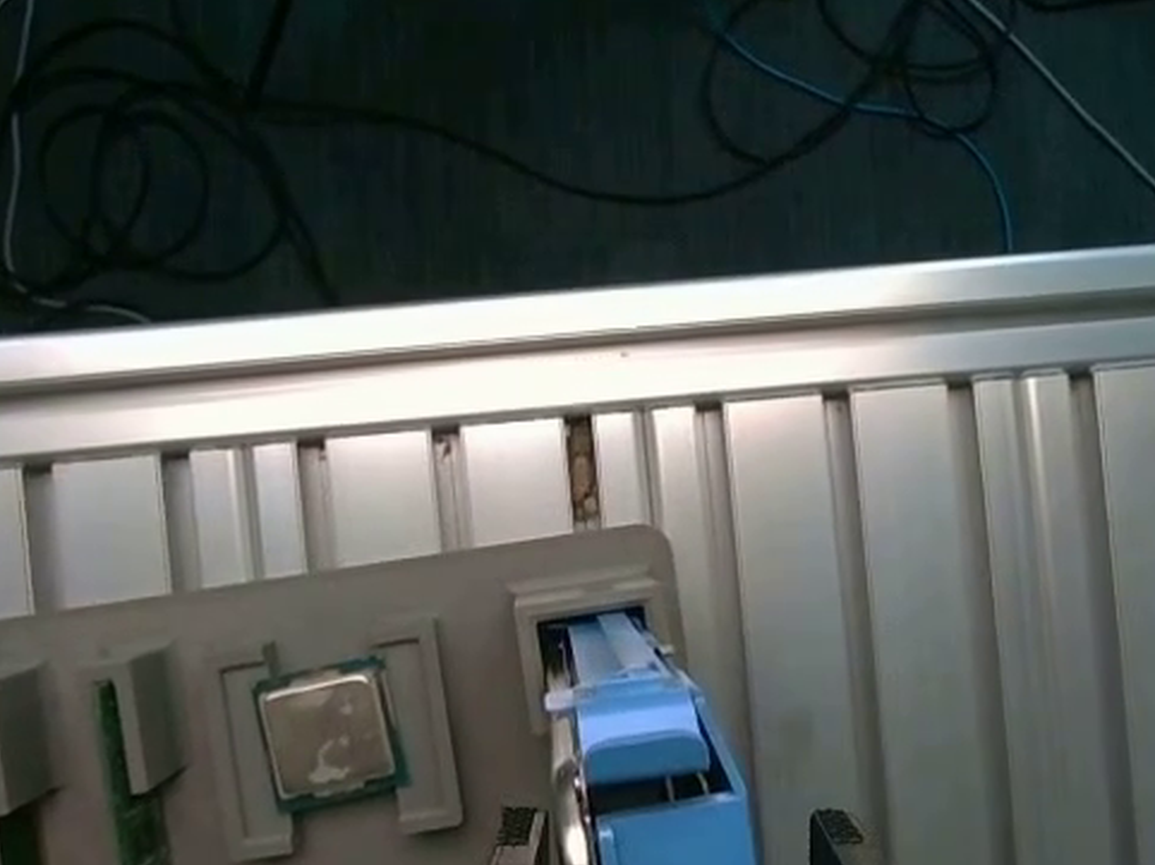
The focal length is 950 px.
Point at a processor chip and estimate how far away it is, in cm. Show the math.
Location: (327, 722)
Endpoints: (316, 671), (343, 798)
Span in the image = sqrt((343 - 316)^2 + (798 - 671)^2) = 130 px
Real span ≈ 3.6 cm
Distance = focal length * real span / span in the image = 950 * 3.6 / 130 = 26.3 cm
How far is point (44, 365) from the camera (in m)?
0.275
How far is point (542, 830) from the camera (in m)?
0.136
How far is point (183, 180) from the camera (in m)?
1.107
